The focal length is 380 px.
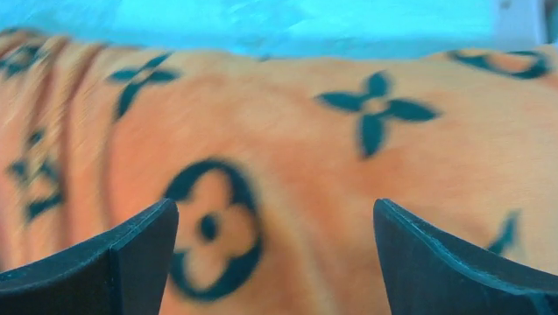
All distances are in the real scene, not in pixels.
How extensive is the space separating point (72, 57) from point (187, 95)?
9.0 cm

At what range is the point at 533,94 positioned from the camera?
0.196 meters

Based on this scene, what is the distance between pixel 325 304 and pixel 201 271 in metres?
0.055

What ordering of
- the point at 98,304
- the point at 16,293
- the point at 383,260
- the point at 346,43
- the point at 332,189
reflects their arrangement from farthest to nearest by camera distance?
the point at 346,43 → the point at 332,189 → the point at 383,260 → the point at 98,304 → the point at 16,293

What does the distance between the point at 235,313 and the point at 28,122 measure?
0.149 meters

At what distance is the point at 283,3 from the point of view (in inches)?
16.41

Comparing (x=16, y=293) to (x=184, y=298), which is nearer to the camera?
(x=16, y=293)

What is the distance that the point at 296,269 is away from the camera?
16.1cm

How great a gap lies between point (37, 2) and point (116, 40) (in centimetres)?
13.1

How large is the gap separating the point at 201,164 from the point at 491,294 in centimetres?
13.5

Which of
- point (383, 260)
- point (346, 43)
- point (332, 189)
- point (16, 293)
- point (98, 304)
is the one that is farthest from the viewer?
point (346, 43)

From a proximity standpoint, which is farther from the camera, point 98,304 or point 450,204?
point 450,204

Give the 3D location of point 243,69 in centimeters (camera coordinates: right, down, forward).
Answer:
(-1.9, -4.8, 21.1)

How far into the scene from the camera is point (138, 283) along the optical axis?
0.351ft

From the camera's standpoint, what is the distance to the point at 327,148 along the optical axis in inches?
6.88

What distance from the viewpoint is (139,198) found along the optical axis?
0.177 metres

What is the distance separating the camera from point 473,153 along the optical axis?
0.180 meters

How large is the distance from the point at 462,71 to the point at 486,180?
0.061 meters

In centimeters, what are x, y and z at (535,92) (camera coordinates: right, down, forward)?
(13.3, -3.4, 19.6)

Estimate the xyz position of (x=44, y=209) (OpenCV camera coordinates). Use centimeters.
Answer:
(-11.4, 2.5, 18.3)

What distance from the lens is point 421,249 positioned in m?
0.100

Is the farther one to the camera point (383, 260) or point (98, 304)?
point (383, 260)

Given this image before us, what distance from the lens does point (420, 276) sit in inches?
3.96
